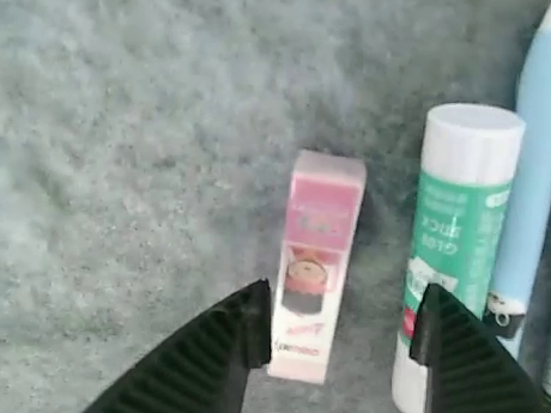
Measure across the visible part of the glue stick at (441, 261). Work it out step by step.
True span ≈ 2.1 cm
Endpoints: (409, 257), (494, 268)
Apparent span = √((494 − 409)² + (268 − 257)²) = 86 px
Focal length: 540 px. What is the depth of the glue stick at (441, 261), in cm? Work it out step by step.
Distance from the camera = focal length × true span / apparent span = 540 × 2.1 / 86 = 13.2 cm
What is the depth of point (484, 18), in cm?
11.7
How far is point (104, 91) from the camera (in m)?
0.128
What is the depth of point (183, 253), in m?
0.146
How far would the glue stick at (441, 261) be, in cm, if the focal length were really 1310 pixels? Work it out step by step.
Distance from the camera = focal length × true span / apparent span = 1310 × 2.1 / 86 = 32.0 cm
